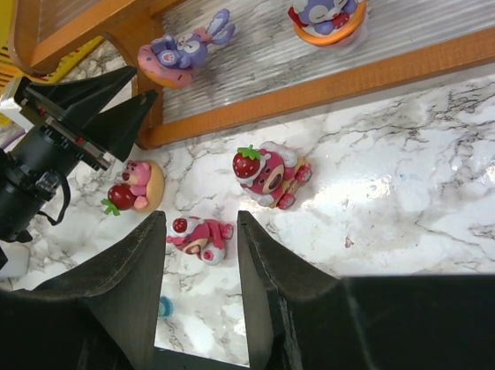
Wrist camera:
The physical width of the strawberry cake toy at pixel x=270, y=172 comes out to 0.05 m.
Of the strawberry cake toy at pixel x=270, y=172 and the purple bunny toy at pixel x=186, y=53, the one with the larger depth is the purple bunny toy.
